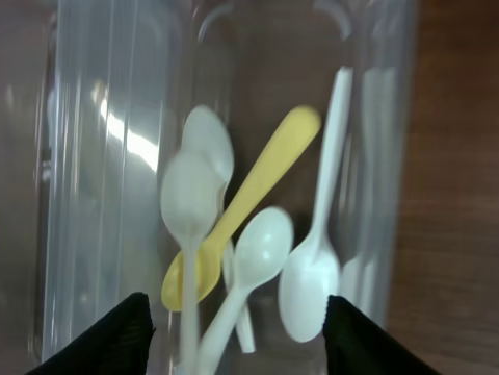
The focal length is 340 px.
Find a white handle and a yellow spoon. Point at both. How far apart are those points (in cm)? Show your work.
White handle: pixel (340, 98), depth ≈ 20.9 cm
Yellow spoon: pixel (298, 128), depth ≈ 20.9 cm
Offset in the image plane ≈ 3.2 cm
Depth offset = 20.9 - 20.9 = 0.0 cm
Distance = sqrt(offset in the image plane^2 + depth offset^2) = sqrt(3.2^2 + 0.0^2) = 3.2 cm
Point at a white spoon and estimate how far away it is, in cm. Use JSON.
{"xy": [266, 238], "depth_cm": 21.2}
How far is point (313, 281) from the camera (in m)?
0.206
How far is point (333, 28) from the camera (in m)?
0.212
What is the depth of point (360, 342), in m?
0.069
